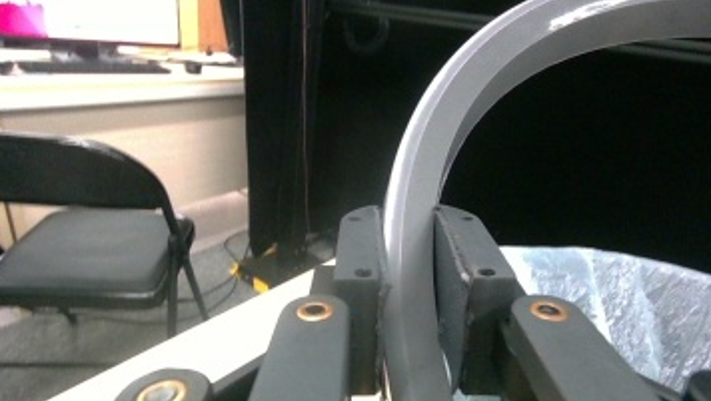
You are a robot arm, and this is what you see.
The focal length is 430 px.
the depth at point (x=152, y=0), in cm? Depth: 162.1 cm.
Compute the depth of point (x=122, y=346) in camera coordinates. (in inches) Roughly 52.4 in.
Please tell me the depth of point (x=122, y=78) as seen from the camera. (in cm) Maybe 140.7 cm.
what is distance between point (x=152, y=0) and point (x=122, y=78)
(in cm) My estimate is 40.6 cm.
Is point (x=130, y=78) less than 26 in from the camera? No
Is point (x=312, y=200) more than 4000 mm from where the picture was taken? No
